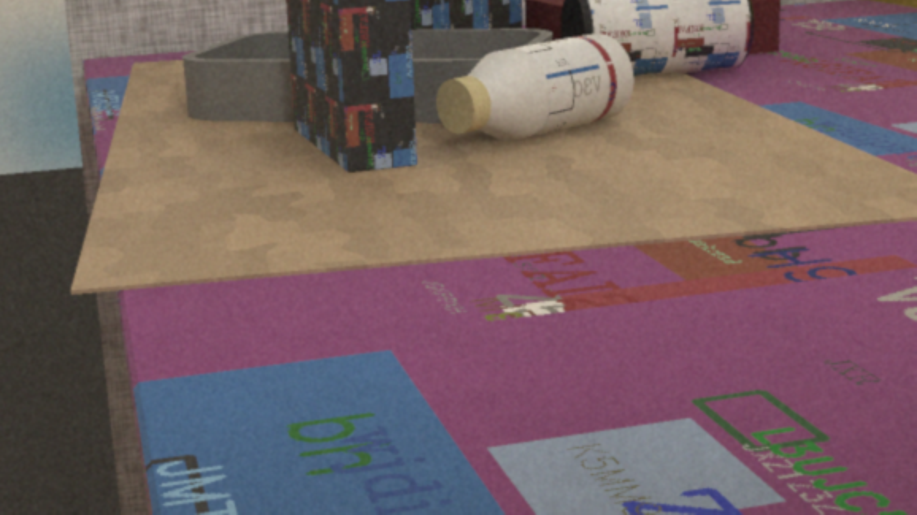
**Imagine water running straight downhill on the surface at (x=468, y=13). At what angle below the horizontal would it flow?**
around 90°

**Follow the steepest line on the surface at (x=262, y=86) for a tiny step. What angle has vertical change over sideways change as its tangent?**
around 90°

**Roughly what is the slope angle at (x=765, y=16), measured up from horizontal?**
around 90°

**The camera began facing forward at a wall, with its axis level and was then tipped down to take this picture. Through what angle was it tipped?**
around 17°

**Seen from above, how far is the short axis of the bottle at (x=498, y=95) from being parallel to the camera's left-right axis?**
around 47°

